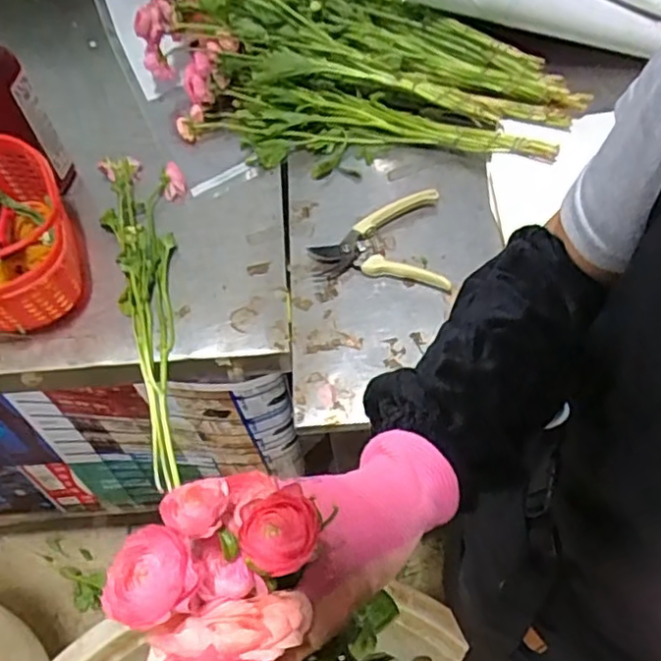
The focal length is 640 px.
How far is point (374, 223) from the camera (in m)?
0.71
